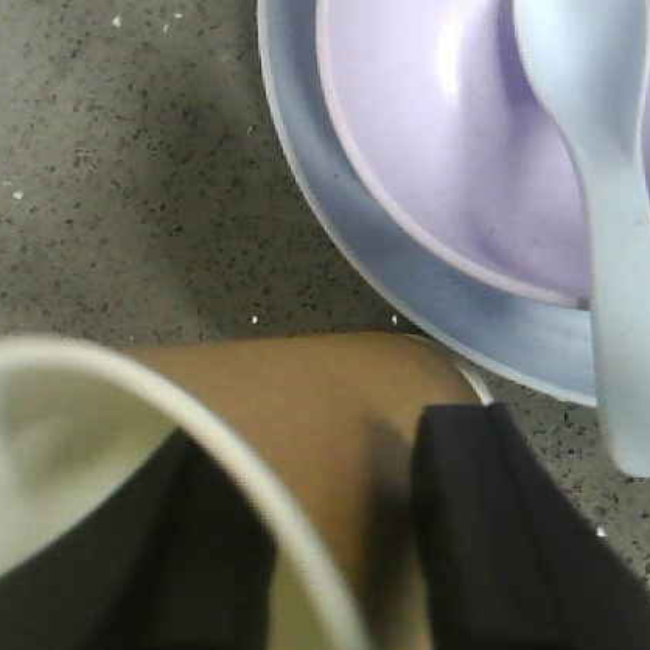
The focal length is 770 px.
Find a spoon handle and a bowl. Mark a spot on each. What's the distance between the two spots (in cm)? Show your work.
Spoon handle: at (644, 400), depth ~ 15.2 cm
Bowl: at (447, 136), depth ~ 21.9 cm
Offset in the image plane ~ 7.0 cm
Depth offset = 21.9 - 15.2 = 6.7 cm
Total distance = sqrt(offset in the image plane**2 + depth offset**2) = sqrt(7.0**2 + 6.7**2) = 9.7 cm
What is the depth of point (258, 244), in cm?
24.6
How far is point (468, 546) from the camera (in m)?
0.08
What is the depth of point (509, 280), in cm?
17.3
